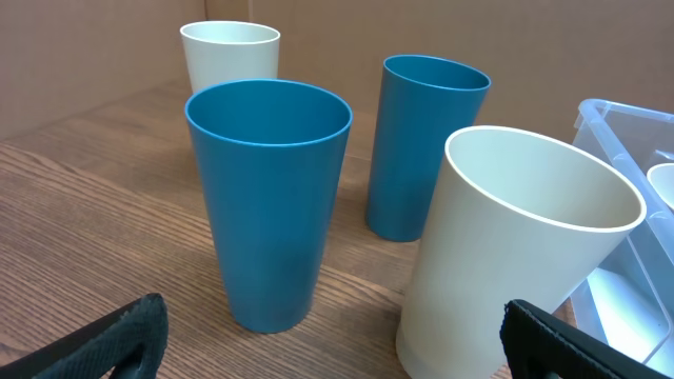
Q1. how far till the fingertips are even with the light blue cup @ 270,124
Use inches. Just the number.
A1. 6.4

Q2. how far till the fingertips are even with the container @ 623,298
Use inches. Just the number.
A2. 6.8

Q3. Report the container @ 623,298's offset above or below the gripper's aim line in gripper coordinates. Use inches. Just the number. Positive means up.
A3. -6.3

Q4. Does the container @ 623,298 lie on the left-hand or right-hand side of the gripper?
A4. right

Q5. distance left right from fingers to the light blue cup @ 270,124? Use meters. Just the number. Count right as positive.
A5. -0.047

